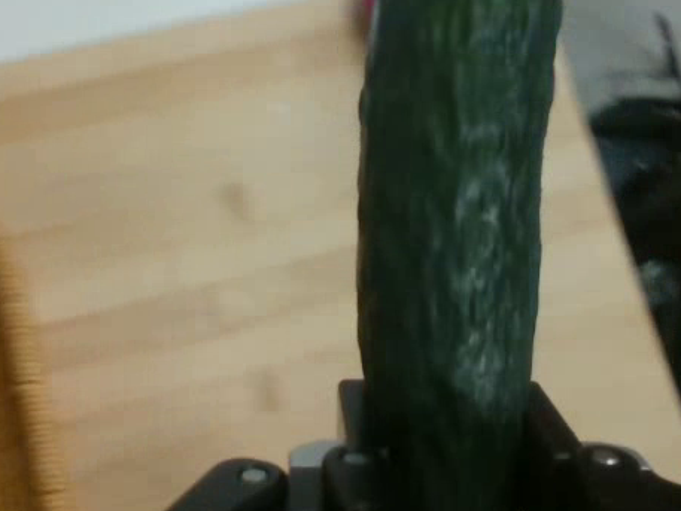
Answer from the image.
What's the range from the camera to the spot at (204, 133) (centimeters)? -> About 46.0 centimeters from the camera.
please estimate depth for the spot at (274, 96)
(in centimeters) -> Close to 47.0 centimeters.
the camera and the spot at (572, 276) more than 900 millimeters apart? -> no
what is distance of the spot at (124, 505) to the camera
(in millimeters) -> The camera is 418 millimeters from the spot at (124, 505).
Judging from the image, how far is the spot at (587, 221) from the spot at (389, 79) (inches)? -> Around 14.5 inches, point to point.
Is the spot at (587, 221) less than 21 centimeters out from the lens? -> no
